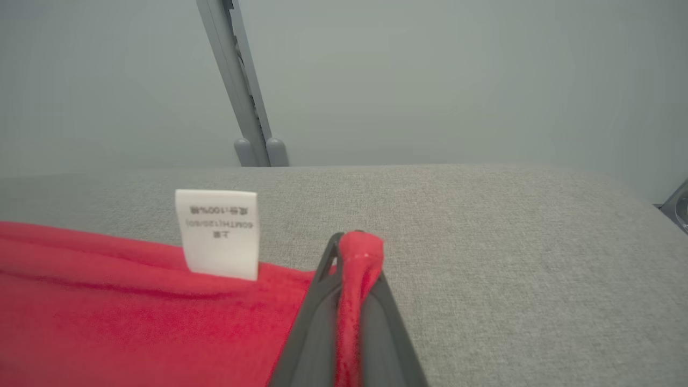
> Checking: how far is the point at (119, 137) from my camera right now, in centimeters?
Approximately 57.9 centimeters.
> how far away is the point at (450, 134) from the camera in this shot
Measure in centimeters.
Approximately 52.7 centimeters.
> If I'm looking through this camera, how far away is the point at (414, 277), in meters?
Approximately 0.166 meters.
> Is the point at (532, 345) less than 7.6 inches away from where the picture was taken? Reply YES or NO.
YES.
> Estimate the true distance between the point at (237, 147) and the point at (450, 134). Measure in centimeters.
Approximately 44.4 centimeters.
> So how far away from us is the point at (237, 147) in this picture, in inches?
Approximately 22.7 inches.
